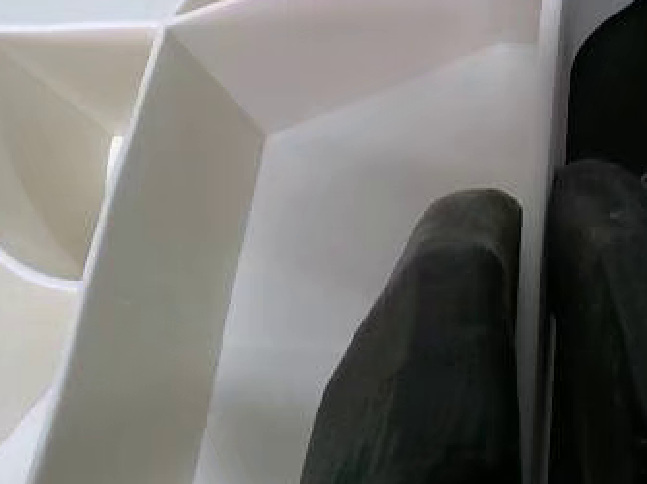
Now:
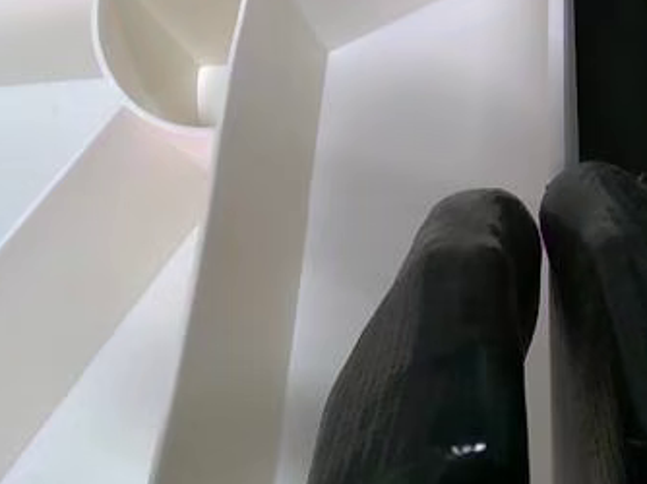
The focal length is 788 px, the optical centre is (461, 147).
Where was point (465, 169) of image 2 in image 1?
hidden
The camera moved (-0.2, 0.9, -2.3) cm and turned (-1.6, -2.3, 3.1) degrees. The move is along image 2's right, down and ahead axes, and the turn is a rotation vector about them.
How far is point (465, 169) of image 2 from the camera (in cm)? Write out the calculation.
Match in image 1: hidden, so can't triangulate
Estimated depth ≈ 15.6 cm
